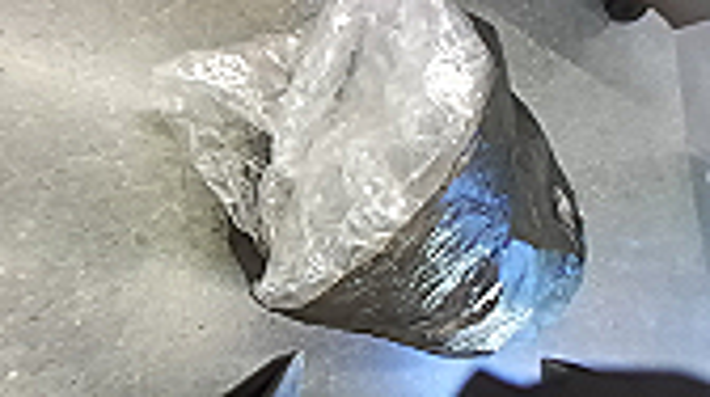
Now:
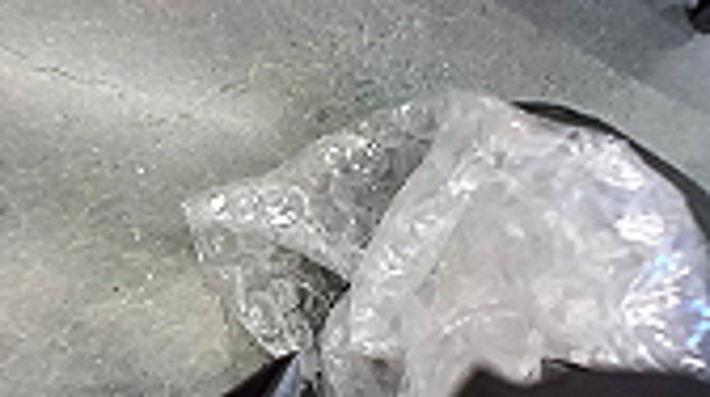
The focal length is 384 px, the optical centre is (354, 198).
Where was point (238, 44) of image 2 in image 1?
out of view
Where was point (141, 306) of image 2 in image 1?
[113, 165]
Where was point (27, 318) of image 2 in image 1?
[19, 158]
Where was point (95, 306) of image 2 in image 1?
[74, 158]
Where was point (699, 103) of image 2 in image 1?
[613, 81]
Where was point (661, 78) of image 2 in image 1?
[577, 54]
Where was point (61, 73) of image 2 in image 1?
out of view
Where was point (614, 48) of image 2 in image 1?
[534, 22]
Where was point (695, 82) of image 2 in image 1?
[609, 62]
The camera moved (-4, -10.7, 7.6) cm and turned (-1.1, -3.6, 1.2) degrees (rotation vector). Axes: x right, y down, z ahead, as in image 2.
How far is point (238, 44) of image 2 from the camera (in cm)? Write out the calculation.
Same point in image 1: out of view, so can't triangulate
Estimated depth ~ 32.0 cm
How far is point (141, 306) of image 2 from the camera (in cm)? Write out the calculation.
Same point in image 1: (113, 165)
Lens distortion: small
Without the rotation = (113, 165) rotated by (1.1, 3.6, -1.2) degrees = (144, 164)
Disparity in y = 164 - 306 = -142 px
Pixels from centre = 164 - 198 = -34 px
Depth = (focal length * move down - pixels from centre * move ahead) / disparity = (384 * (-10.7) - (-34) * 7.6) / (-142) = (-4108.8 - (-258.4)) / (-142) = -3850.4 / (-142) = 27.1 cm
